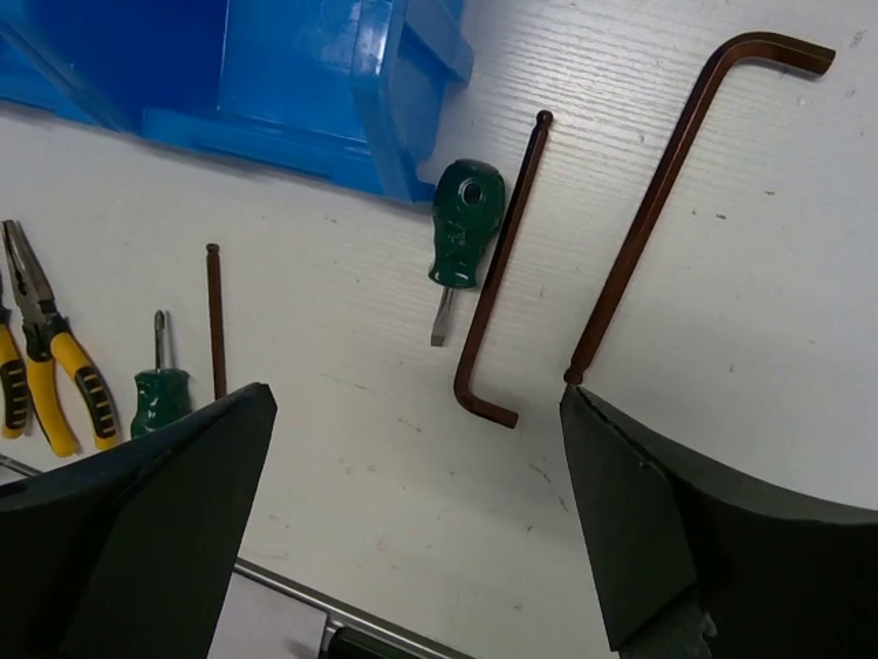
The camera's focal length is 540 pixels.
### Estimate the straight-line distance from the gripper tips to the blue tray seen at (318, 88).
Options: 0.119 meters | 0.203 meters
0.203 meters

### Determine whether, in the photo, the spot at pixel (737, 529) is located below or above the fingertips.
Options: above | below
below

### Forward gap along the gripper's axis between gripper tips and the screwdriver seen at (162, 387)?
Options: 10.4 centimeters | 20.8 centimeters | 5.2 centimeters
10.4 centimeters

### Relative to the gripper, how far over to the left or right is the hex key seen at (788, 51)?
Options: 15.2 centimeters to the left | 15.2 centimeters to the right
15.2 centimeters to the right

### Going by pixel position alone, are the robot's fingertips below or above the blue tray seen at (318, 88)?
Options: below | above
below

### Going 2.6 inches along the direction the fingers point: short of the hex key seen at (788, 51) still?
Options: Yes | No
Yes

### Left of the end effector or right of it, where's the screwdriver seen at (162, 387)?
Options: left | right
left

